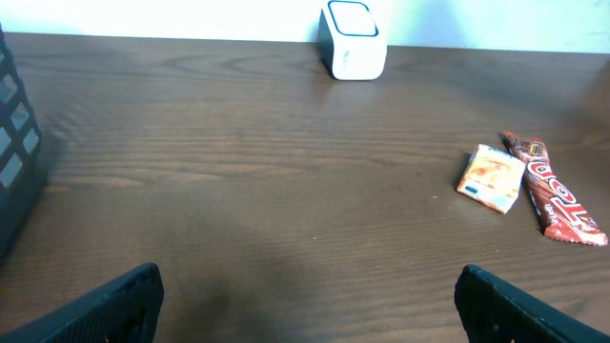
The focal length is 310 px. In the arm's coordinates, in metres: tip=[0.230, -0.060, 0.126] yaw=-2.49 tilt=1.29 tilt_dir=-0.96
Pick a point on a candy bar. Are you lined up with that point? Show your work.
Candy bar: at (570, 227)
Spot straight below the gripper: below the picture
Gap right in the picture ≈ 0.281 m
Gap up in the picture ≈ 0.142 m
Picture right, in the arm's axes = (cos(yaw), sin(yaw)) = (cos(-2.49), sin(-2.49)) = (-0.795, -0.606)
Picture up, in the arm's axes = (-sin(yaw), cos(yaw)) = (0.606, -0.795)
Move = gap right * picture right + gap up * picture up = 0.281 * (-0.795, -0.606) + 0.142 * (0.606, -0.795) = (-0.137, -0.283) m
Target = tip + move = (0.230, -0.060) + (-0.137, -0.283) = (0.093, -0.343) m
Length of the move = sqrt((-0.137)^2 + (-0.283)^2) = 0.314 m
Lined up (within 0.02 m)? 0.314 >= 0.02, so no
